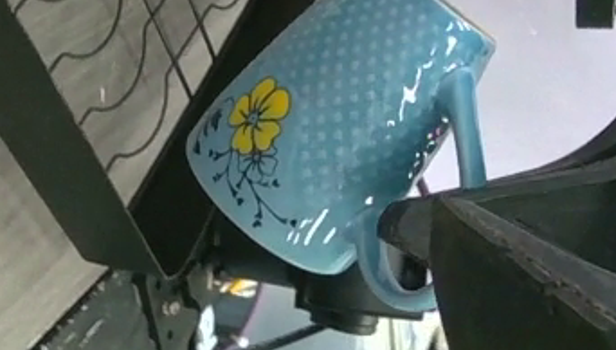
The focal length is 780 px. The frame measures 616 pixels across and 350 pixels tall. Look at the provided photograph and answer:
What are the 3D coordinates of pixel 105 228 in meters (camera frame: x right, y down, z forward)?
(-0.094, 0.025, 0.355)

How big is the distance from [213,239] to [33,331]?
0.163 metres

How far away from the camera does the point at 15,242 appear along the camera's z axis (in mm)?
371

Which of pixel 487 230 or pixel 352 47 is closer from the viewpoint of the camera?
pixel 487 230

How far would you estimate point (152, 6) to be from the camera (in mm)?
419

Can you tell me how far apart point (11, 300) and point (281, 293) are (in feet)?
1.072

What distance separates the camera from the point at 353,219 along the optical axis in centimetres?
28.5

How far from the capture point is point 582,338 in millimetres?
93

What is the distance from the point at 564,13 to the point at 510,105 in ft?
0.349

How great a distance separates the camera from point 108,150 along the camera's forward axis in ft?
1.304

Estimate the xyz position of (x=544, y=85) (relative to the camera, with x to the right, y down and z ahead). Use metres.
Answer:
(0.221, -0.086, 0.763)

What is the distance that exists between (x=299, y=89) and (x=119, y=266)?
0.501 ft

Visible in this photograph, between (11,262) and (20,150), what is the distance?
0.240 ft

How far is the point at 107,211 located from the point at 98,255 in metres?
0.049

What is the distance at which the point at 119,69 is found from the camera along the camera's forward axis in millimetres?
397

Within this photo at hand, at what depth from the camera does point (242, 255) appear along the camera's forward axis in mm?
530

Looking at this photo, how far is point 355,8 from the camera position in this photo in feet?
0.926

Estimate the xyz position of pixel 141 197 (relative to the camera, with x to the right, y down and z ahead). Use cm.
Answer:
(-9.3, 1.2, 42.4)

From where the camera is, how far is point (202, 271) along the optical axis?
1.726 ft
